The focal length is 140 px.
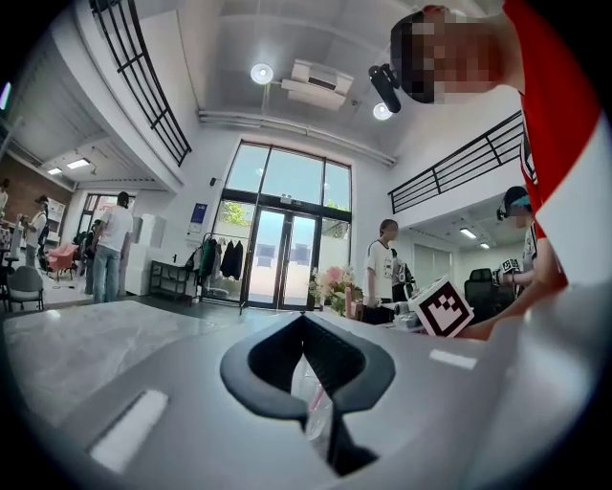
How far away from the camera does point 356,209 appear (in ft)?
12.769

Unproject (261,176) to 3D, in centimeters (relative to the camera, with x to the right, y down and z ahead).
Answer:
(-115.2, -178.1, 360.4)

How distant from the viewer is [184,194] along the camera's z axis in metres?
2.696

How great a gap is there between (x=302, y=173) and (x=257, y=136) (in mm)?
1715

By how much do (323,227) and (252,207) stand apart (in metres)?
1.887

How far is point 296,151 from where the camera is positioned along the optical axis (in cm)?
397.6

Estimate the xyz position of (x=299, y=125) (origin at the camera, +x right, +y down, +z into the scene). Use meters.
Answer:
(-0.125, -3.170, 3.287)

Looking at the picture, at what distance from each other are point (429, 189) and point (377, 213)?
5.301ft

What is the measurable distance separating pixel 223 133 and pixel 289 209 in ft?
9.749

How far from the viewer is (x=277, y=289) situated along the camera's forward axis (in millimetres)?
3279

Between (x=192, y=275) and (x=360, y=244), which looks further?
(x=360, y=244)

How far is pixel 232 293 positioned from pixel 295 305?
1.543 meters

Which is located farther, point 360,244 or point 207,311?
point 360,244

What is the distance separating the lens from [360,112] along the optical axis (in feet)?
11.171

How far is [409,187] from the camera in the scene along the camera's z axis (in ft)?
11.484

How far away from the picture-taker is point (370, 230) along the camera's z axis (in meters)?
3.918

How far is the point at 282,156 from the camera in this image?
3881 mm

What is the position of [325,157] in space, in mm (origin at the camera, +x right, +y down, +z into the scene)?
(670, -2699, 4155)

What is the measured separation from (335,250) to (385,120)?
4510mm

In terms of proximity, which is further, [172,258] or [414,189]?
[414,189]

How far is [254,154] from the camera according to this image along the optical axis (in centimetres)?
367.3
